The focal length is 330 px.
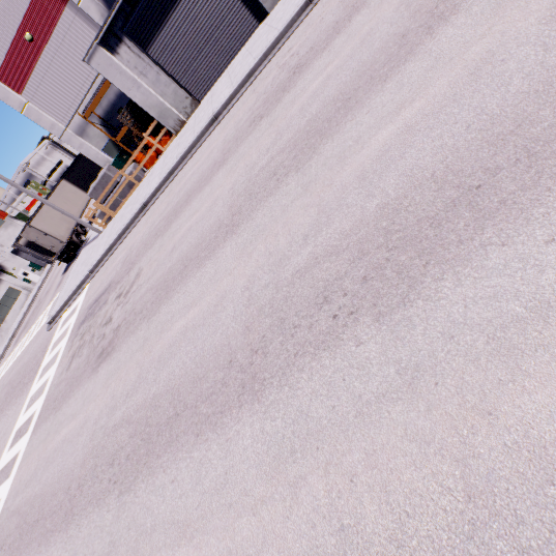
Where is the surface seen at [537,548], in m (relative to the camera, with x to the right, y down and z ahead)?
(1.47, 1.53, 1.94)

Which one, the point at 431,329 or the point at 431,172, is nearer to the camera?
the point at 431,329

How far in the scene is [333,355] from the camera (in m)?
3.58

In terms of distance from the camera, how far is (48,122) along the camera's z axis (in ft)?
73.7

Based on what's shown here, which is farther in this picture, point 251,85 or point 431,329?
point 251,85

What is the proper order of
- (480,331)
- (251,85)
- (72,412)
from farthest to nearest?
(251,85) > (72,412) > (480,331)

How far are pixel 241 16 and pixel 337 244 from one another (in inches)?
619

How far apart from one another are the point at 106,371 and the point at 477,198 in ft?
28.7

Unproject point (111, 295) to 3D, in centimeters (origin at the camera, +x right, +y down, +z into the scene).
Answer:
(-609, 64, 1184)

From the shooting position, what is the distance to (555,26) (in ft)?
11.9

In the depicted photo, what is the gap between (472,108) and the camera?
3893 mm

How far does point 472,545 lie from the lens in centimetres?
213

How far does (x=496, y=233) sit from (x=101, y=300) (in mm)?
12950

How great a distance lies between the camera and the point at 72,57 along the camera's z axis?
67.6ft

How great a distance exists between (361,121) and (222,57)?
13.7 meters

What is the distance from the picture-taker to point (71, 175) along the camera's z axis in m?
29.5

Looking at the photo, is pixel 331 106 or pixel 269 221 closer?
pixel 269 221

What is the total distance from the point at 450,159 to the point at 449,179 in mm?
290

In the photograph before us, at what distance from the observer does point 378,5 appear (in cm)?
725

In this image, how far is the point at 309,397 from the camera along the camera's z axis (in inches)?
140

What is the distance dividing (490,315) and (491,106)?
8.19 feet

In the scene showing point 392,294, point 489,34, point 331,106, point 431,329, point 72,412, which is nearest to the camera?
point 431,329

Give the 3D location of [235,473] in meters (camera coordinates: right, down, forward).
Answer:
(-0.49, 2.21, 3.75)
